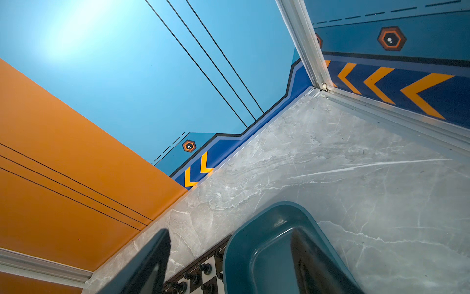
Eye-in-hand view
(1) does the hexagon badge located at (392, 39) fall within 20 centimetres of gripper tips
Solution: no
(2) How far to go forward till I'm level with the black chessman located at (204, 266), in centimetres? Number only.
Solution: 13.1
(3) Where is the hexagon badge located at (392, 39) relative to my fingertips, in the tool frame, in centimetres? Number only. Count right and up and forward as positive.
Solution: 28.3, 10.8, 26.1
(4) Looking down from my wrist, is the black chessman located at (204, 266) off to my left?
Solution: yes
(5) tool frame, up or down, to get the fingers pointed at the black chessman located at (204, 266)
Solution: down
